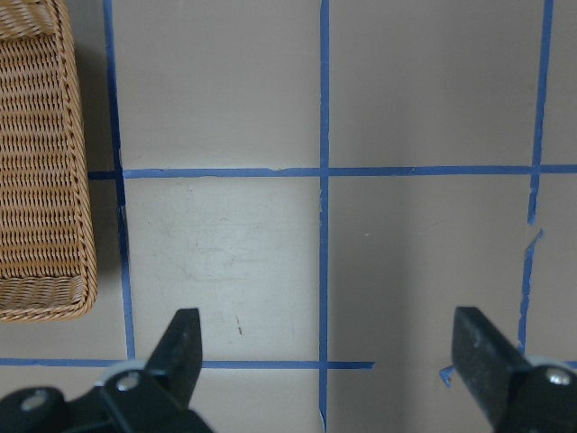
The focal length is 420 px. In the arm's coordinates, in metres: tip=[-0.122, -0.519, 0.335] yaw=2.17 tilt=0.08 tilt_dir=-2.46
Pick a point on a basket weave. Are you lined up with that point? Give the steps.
Basket weave: at (47, 244)
Spot straight below the gripper: (314, 212)
Error right in the picture ≈ -0.306 m
Error up in the picture ≈ -0.030 m
Picture right, in the arm's axes = (cos(yaw), sin(yaw)) = (cos(2.17), sin(2.17)) = (-0.564, 0.826)
Picture up, in the arm's axes = (-sin(yaw), cos(yaw)) = (-0.826, -0.564)
Move = error right × picture right + error up × picture up = -0.306 × (-0.564, 0.826) + (-0.030) × (-0.826, -0.564) = (0.197, -0.236) m
Target = tip + move = (-0.122, -0.519) + (0.197, -0.236) = (0.075, -0.755) m
Distance to move = √(0.197² + (-0.236)²) = 0.307 m
Lined up (within 0.02 m)? 0.307 ≥ 0.02, so no
